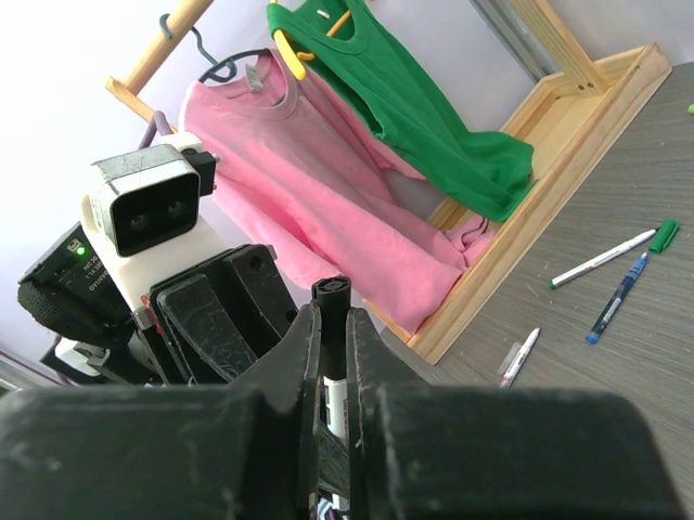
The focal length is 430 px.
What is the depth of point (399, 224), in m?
0.708
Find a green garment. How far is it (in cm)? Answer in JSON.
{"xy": [418, 125], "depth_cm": 57.1}
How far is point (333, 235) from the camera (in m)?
0.540
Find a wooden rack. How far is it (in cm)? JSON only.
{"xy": [581, 107], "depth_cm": 73.3}
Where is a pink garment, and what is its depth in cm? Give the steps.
Pixel: (301, 186)
Opposite edges: (195, 83), (443, 297)
Apparent span = sqrt((443 - 195)^2 + (297 - 83)^2) = 328 px
Physical span ≈ 43.2 cm
Distance = focal length * physical span / apparent span = 430 * 43.2 / 328 = 56.6 cm
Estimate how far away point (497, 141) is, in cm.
77.4
